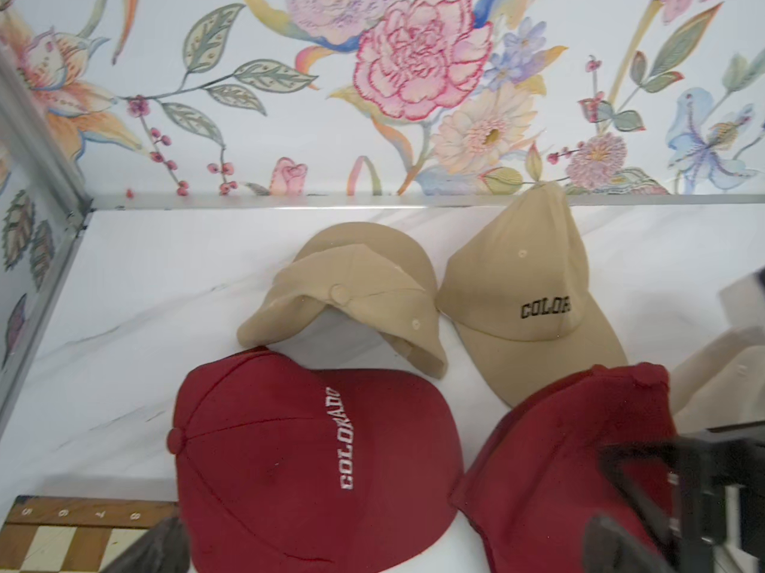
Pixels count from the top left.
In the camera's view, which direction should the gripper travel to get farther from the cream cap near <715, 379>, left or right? left
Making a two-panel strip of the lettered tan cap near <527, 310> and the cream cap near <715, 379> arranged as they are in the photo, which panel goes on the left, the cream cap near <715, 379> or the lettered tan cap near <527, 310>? the lettered tan cap
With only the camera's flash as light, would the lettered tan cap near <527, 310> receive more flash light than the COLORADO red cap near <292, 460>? no
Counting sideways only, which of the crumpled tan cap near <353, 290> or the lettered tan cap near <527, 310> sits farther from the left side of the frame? the lettered tan cap
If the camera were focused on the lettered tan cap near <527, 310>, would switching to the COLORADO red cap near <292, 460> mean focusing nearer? yes
